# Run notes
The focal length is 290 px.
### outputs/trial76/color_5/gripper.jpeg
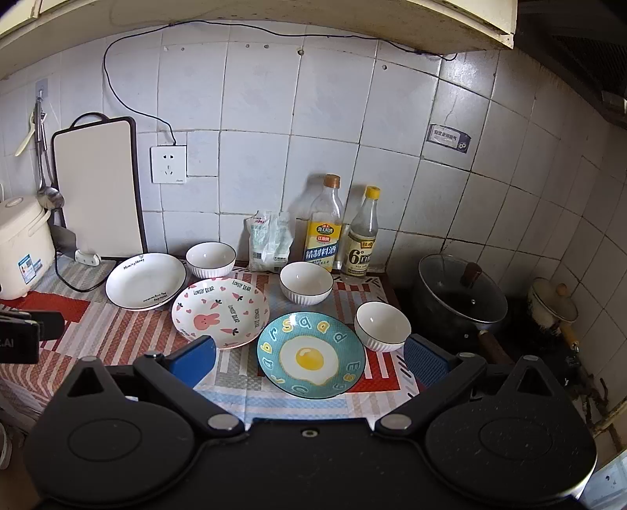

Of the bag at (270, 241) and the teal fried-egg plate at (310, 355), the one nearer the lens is the teal fried-egg plate.
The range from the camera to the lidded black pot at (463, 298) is 593 mm.
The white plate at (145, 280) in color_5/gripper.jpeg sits 628 mm from the camera.
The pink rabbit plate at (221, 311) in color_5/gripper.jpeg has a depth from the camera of 591 mm.
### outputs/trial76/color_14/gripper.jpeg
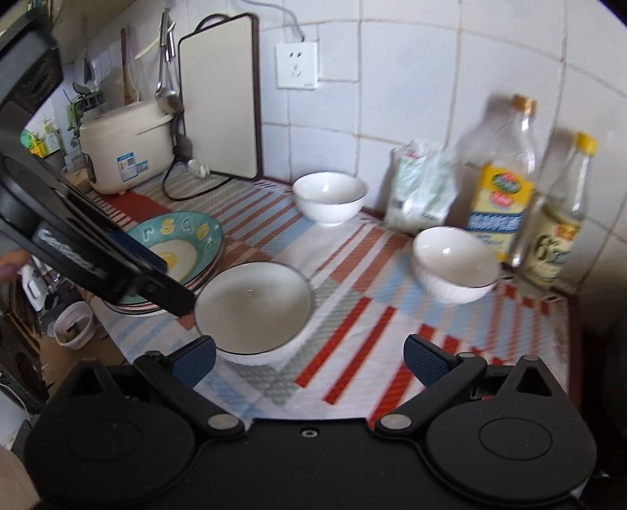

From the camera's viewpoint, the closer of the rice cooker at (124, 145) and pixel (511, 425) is pixel (511, 425).
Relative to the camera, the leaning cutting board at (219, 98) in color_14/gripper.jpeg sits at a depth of 526 mm.
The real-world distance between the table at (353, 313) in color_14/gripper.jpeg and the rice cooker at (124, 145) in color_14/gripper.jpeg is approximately 643 mm.
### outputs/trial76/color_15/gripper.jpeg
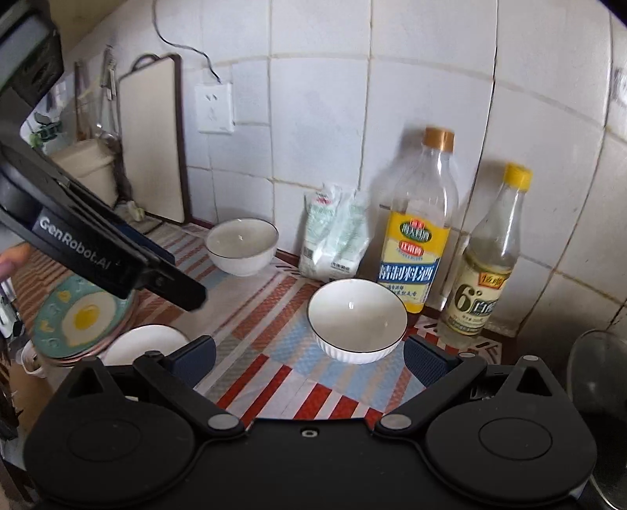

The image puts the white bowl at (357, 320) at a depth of 368 mm.
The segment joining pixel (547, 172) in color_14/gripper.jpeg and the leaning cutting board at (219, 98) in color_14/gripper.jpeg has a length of 621 mm.
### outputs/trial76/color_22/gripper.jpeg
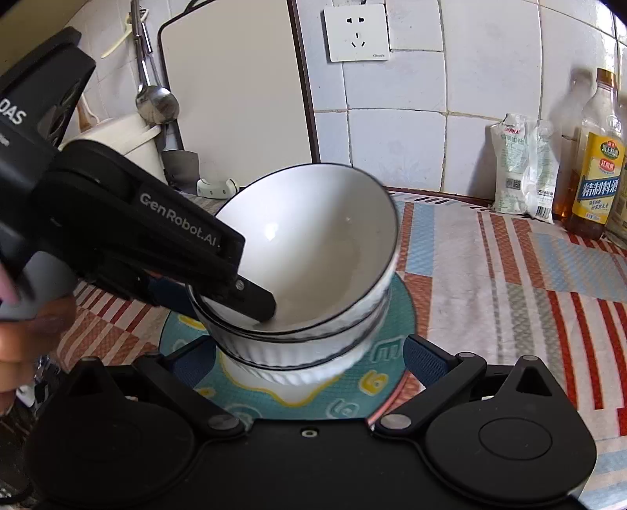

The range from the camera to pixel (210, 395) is 190 mm.
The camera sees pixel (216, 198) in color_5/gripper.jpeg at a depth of 646 mm.
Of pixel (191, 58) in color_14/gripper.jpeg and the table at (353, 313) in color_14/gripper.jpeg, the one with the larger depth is pixel (191, 58) in color_14/gripper.jpeg.
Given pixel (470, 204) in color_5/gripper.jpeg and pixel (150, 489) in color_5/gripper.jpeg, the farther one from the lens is pixel (470, 204) in color_5/gripper.jpeg.
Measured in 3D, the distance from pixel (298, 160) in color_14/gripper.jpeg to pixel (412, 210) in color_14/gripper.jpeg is 261 mm.
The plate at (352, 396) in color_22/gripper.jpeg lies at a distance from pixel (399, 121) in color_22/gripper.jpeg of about 381 mm.
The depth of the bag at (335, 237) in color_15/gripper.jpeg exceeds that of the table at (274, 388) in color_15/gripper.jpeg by 102 mm.
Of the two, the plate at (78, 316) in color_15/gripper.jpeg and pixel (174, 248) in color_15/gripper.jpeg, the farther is pixel (174, 248) in color_15/gripper.jpeg.
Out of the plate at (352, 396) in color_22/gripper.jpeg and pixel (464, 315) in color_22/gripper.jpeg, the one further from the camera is pixel (464, 315) in color_22/gripper.jpeg.
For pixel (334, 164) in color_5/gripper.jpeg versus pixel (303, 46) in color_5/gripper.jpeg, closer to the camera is pixel (303, 46) in color_5/gripper.jpeg.
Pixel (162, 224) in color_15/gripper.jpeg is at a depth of 600 mm.
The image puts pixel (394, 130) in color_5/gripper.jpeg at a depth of 568 mm.
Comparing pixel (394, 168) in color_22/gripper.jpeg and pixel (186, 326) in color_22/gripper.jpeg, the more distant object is pixel (394, 168) in color_22/gripper.jpeg.
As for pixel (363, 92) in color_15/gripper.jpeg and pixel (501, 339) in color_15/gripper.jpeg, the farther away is pixel (501, 339) in color_15/gripper.jpeg.
